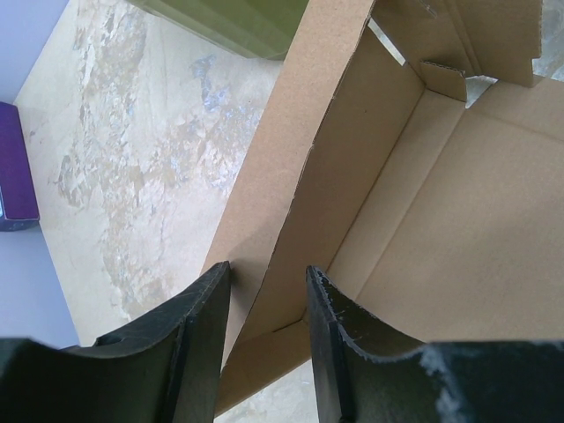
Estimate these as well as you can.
Operator: Must the end effector translate rightward to align with the brown corrugated cardboard paper box located at [426, 200]?
Robot: Yes.
Operator: How far is the brown corrugated cardboard paper box located at [426, 200] in front of your fingers, counting only the gripper's forward direction?
Robot: 0.078 meters.
